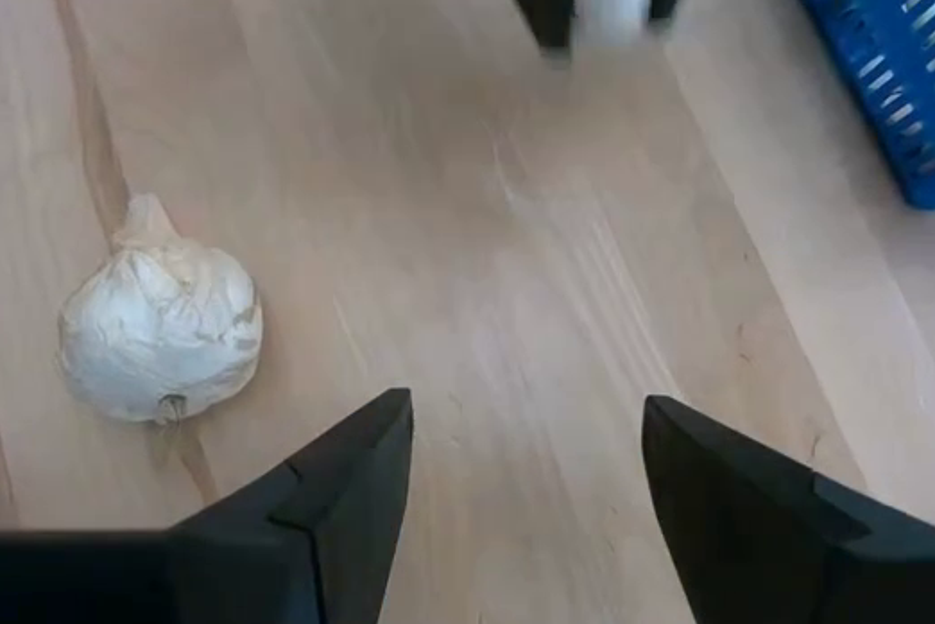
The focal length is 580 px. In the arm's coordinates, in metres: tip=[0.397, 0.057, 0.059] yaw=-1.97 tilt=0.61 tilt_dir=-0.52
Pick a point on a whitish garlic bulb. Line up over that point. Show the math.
Whitish garlic bulb: at (160, 321)
Where the gripper would land: (496, 430)
Offset right in the image: about -0.079 m
Offset up in the image: about 0.020 m
Image right, in the arm's axes = (cos(yaw), sin(yaw)) = (cos(-1.97), sin(-1.97)) = (-0.389, -0.921)
Image up, in the arm's axes = (-sin(yaw), cos(yaw)) = (0.921, -0.389)
Move = offset right * image right + offset up * image up = -0.079 * (-0.389, -0.921) + 0.020 * (0.921, -0.389) = (0.049, 0.065) m
Target = tip + move = (0.397, 0.057) + (0.049, 0.065) = (0.446, 0.122) m
Distance to move = sqrt(0.049^2 + 0.065^2) = 0.081 m
Already lined up (within 0.02 m)? 0.081 >= 0.02, so no
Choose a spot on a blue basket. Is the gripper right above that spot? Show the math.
Blue basket: at (928, 52)
Where the gripper would land: (496, 430)
Offset right in the image: about 0.135 m
Offset up in the image: about 0.117 m
Image right, in the arm's axes = (cos(yaw), sin(yaw)) = (cos(-1.97), sin(-1.97)) = (-0.389, -0.921)
Image up, in the arm's axes = (-sin(yaw), cos(yaw)) = (0.921, -0.389)
Move = offset right * image right + offset up * image up = 0.135 * (-0.389, -0.921) + 0.117 * (0.921, -0.389) = (0.055, -0.170) m
Target = tip + move = (0.397, 0.057) + (0.055, -0.170) = (0.452, -0.113) m
Distance to move = sqrt(0.055^2 + (-0.170)^2) = 0.179 m
Lined up (within 0.02 m)? 0.179 >= 0.02, so no
